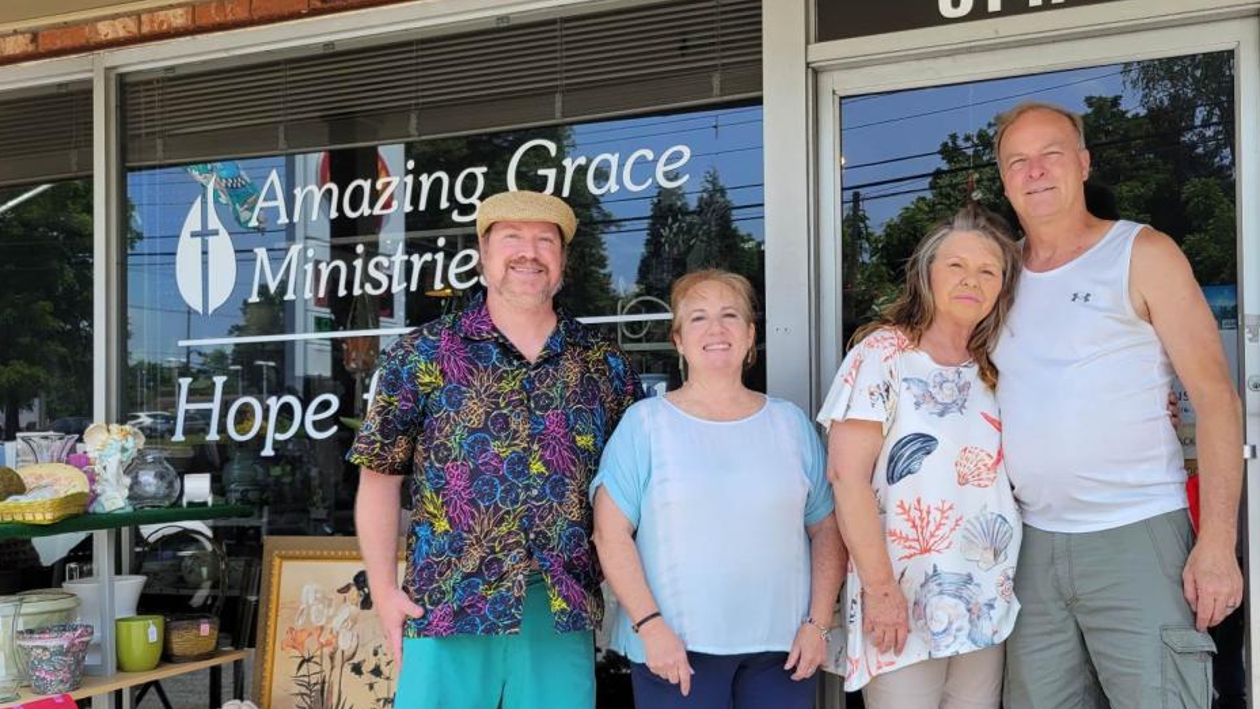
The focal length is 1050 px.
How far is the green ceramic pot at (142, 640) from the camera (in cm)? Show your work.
Edge pixels: (139, 615), (139, 672)
True size ~ 15.1 cm
Size in the image = 672 - 615 = 57 px
Distance = focal length * true size / size in the image = 1050 * 15.1 / 57 = 278.2 cm
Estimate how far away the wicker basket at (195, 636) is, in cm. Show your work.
Edge pixels: (164, 638), (219, 638)
True size ~ 14.9 cm
Size in the image = 219 - 164 = 55 px
Distance = focal length * true size / size in the image = 1050 * 14.9 / 55 = 284.5 cm
